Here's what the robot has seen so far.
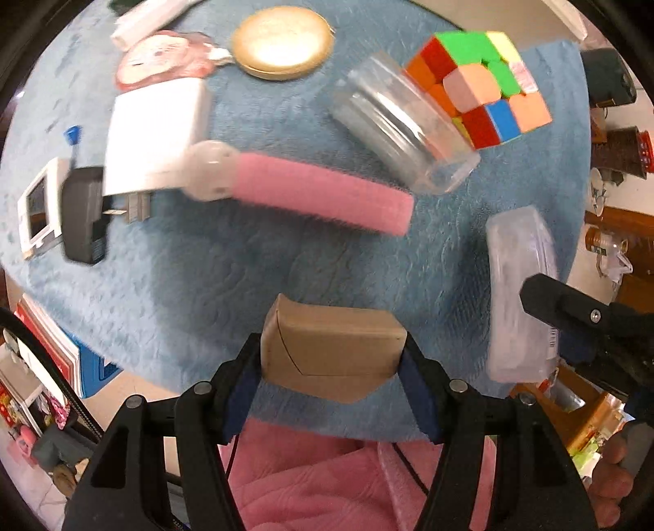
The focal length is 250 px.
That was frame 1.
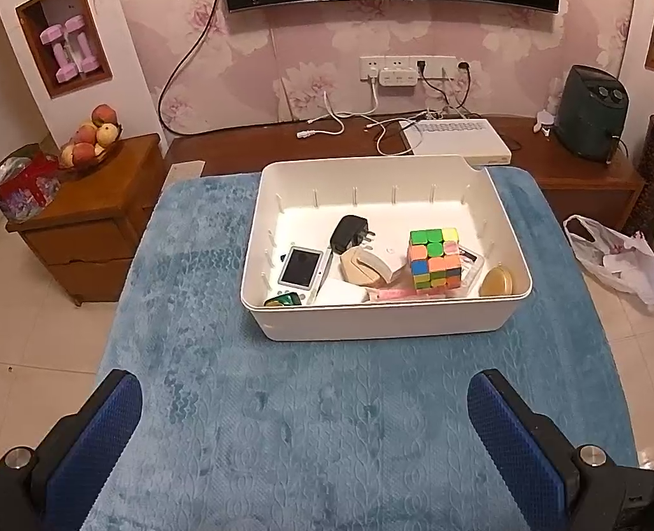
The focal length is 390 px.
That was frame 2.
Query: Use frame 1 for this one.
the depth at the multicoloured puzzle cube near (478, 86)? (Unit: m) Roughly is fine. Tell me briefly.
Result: Around 0.07 m.
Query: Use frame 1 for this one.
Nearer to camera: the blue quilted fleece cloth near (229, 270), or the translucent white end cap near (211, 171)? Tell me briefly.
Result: The translucent white end cap is closest.
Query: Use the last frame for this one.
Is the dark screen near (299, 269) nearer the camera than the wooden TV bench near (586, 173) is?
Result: yes
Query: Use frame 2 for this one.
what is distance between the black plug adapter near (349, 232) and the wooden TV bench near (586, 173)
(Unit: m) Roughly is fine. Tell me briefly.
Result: Around 1.04 m.
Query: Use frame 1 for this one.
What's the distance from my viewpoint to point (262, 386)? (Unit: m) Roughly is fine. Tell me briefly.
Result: About 0.16 m from the camera.
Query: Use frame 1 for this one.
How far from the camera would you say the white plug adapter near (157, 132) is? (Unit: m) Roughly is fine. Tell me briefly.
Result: Maybe 0.09 m.
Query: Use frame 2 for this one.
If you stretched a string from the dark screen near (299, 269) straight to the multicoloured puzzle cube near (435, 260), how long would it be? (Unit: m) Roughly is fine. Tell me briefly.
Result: Just about 0.17 m.
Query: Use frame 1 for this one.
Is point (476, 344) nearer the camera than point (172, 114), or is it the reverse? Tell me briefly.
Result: Point (172, 114) is nearer.
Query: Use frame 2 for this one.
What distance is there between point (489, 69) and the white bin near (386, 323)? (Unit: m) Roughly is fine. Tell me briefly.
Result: 1.18 m or so.
